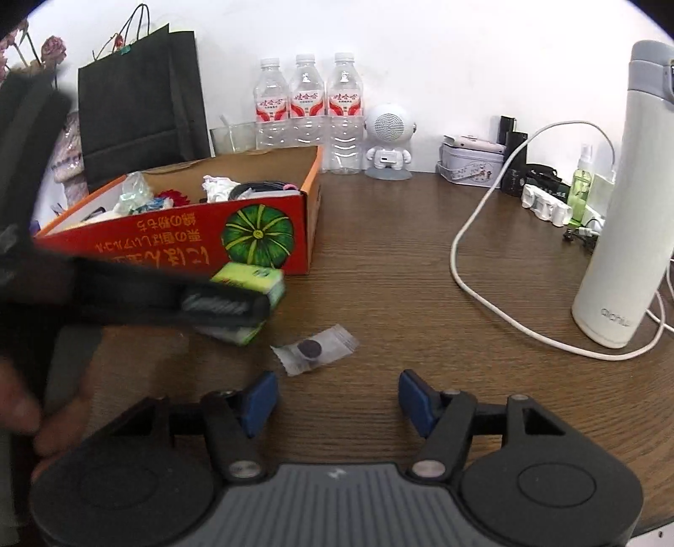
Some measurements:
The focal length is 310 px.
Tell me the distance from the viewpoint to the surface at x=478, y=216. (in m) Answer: About 0.363m.
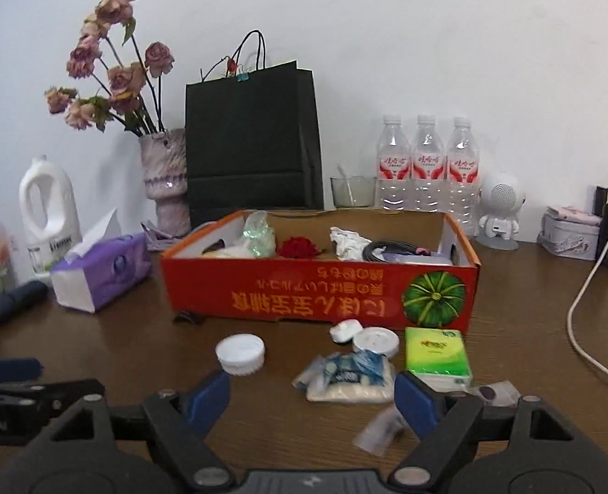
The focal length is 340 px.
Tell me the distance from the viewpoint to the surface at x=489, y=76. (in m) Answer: About 0.507m.
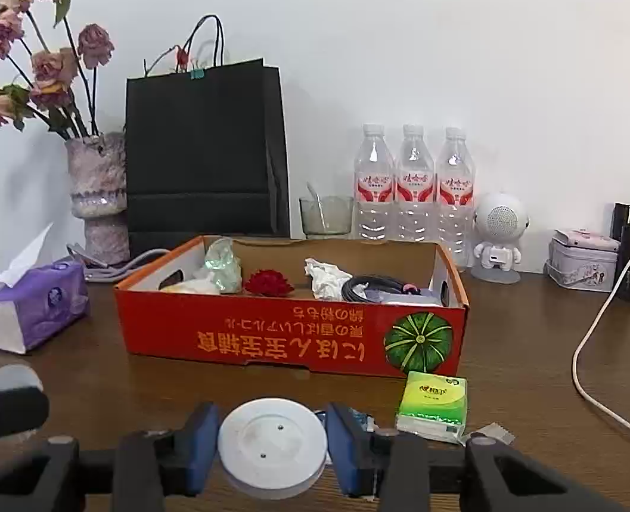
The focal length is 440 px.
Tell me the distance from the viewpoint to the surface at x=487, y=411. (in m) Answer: About 0.320m.
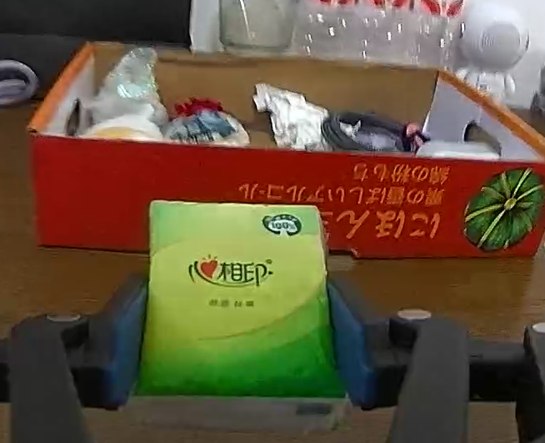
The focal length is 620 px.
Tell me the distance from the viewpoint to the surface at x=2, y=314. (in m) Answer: About 0.286m.
